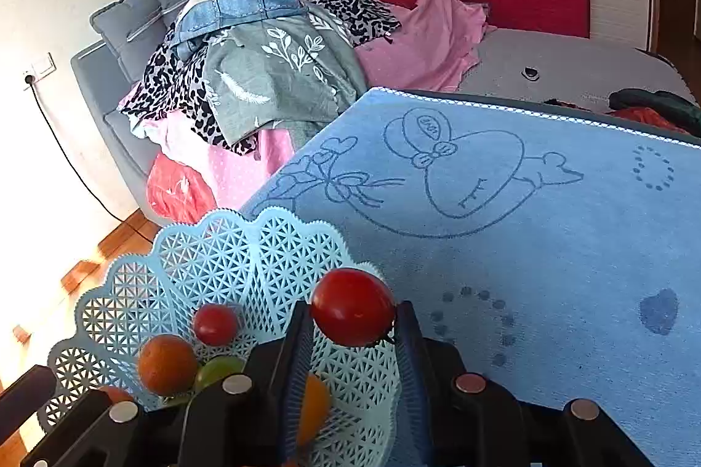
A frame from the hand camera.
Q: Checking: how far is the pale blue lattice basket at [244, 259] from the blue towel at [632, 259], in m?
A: 0.26 meters
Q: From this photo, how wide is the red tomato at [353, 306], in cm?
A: 3 centimeters
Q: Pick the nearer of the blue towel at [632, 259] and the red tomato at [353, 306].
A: The red tomato
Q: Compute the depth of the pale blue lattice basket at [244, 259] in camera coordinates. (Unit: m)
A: 0.24 meters
